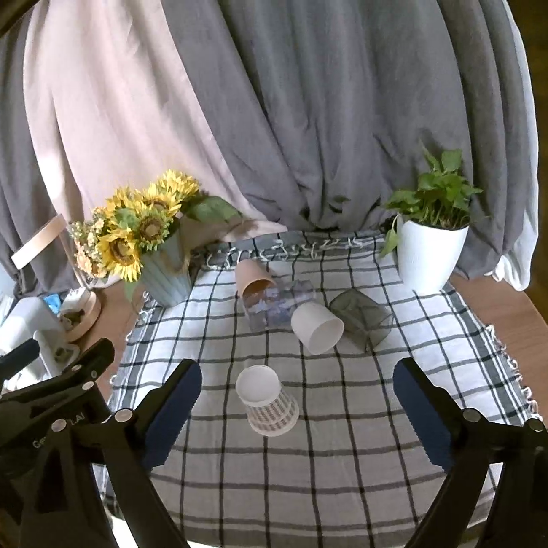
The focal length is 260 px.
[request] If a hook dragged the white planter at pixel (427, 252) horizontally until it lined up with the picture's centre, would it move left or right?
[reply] left
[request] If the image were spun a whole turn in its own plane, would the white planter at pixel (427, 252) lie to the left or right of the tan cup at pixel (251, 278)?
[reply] right
